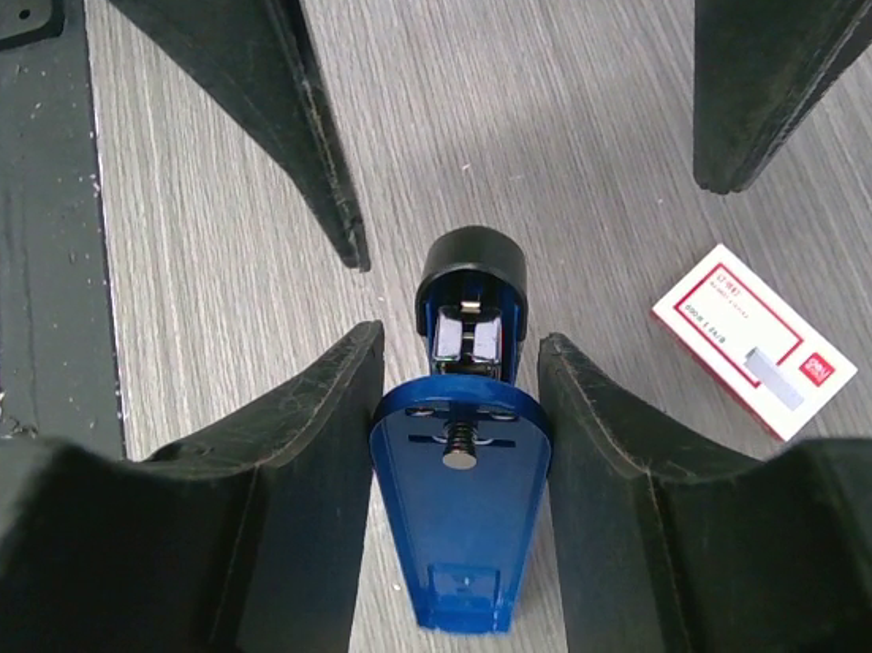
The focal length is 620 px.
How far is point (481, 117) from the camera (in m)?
0.281
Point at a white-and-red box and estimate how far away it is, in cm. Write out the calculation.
Pixel: (735, 324)
Edges: (684, 277), (822, 407)
Size in the image = √((822 - 684)² + (407 - 277)²) = 190 px
True size ≈ 6.8 cm
Distance = focal length · true size / size in the image = 620 · 6.8 / 190 = 22.2 cm
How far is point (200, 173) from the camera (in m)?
0.293
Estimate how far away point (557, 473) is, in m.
0.123
